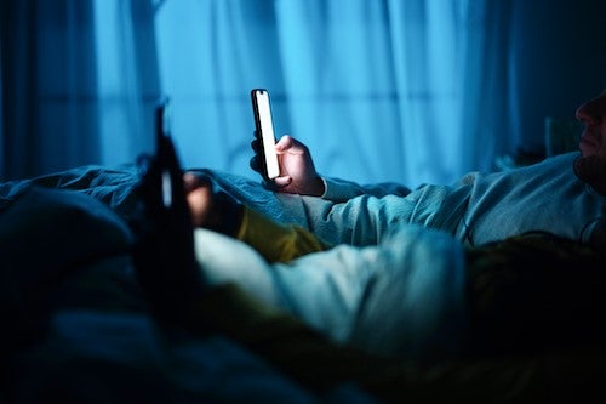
I'm curious how long the smartphone at (266, 131) is. (in m) Leave out the unit.
=> 0.14
Let me know the depth of the smartphone at (266, 131). (in m) Leave out the unit.
=> 1.55
